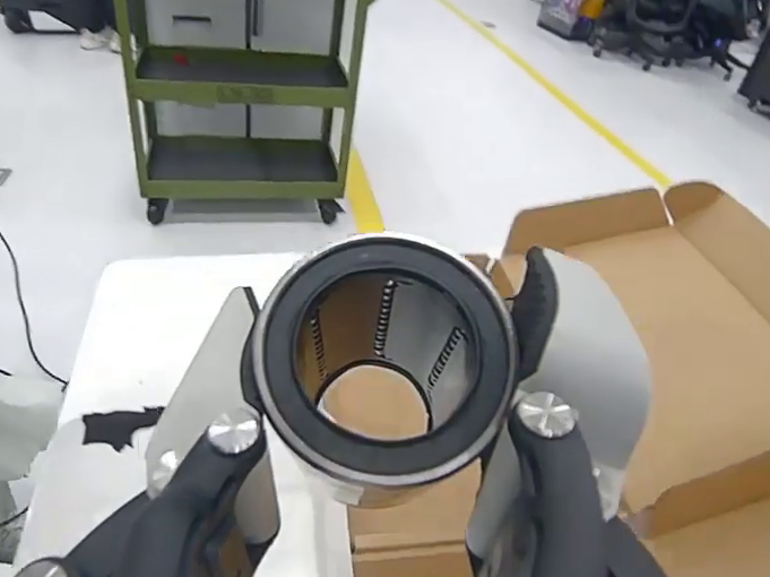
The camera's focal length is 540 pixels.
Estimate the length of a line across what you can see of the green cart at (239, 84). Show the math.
True size ≈ 64.6 cm
Edge pixels: (126, 78), (357, 91)
Size in pixels = √((357 − 126)² + (91 − 78)²) = 231 px
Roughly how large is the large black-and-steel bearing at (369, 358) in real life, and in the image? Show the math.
True size ≈ 4.8 cm
Edge pixels: (254, 335), (513, 387)
Size in pixels = √((513 − 254)² + (387 − 335)²) = 264 px
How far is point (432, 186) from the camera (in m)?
2.135
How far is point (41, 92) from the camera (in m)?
2.411
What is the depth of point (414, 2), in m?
4.470
